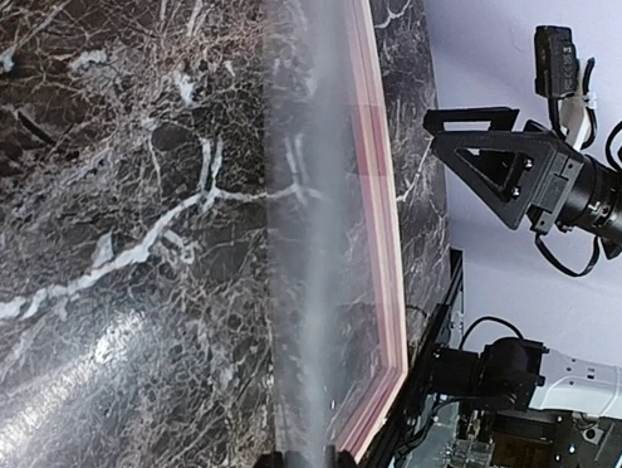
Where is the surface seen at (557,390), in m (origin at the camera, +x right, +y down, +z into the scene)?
(0.283, 0.177, 0.417)

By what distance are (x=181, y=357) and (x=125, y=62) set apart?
124mm

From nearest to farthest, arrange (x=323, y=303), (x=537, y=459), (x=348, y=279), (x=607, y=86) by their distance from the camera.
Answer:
(x=323, y=303), (x=348, y=279), (x=607, y=86), (x=537, y=459)

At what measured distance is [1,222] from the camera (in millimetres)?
107

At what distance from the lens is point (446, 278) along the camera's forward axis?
1.954 ft

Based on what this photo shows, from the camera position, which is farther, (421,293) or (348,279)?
(421,293)

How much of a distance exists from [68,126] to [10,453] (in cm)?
11.3

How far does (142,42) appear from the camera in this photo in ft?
0.476

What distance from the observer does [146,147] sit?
0.505 ft

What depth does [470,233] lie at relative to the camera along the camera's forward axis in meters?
0.648

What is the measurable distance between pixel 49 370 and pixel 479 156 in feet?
0.921

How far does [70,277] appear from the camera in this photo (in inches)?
5.12

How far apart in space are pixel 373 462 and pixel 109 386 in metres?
0.360

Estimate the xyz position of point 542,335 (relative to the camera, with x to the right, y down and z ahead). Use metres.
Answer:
(0.407, 0.175, 0.670)

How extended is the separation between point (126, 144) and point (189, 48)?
53mm

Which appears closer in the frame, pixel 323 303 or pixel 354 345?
pixel 323 303

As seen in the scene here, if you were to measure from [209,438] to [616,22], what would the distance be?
23.36 inches

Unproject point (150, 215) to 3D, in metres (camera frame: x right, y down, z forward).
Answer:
(-0.062, -0.007, 0.159)

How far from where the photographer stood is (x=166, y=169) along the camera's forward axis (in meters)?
0.164

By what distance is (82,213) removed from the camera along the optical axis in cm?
13.3

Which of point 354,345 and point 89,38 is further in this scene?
point 354,345

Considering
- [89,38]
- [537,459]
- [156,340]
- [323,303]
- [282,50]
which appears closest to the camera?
[89,38]

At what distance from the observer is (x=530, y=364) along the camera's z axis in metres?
0.449
